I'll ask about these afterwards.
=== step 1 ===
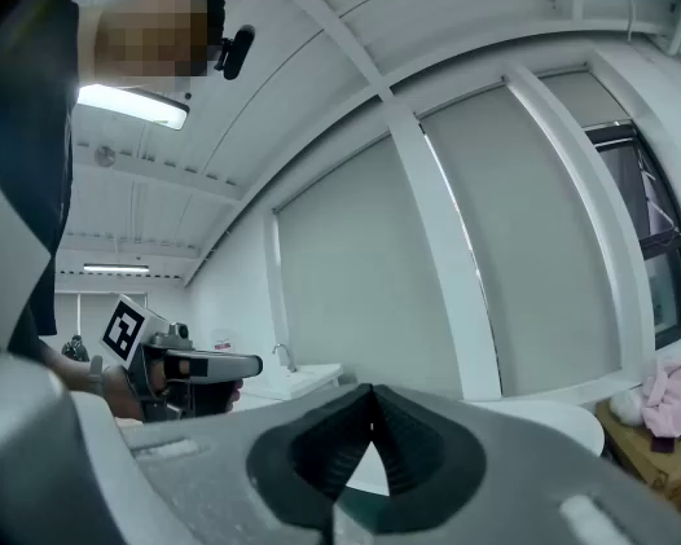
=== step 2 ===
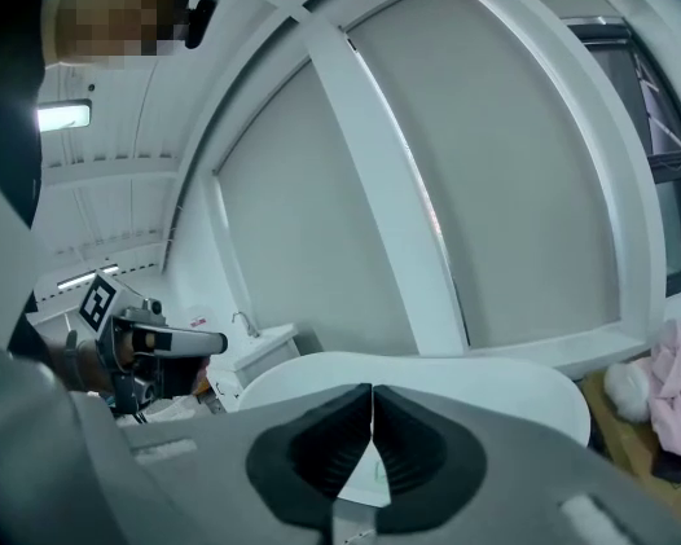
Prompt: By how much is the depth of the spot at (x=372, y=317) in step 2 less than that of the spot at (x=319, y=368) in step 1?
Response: 1.1 ft

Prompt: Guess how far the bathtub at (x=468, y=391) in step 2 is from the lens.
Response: 2.1 ft

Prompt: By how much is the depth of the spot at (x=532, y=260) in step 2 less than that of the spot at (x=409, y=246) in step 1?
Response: 2.3 ft

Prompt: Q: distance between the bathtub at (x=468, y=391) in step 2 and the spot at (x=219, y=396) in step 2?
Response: 6.5 ft

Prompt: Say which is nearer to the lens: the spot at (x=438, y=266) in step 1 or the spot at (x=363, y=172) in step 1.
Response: the spot at (x=438, y=266) in step 1

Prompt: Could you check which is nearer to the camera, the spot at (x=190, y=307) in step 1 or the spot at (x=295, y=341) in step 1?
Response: the spot at (x=295, y=341) in step 1

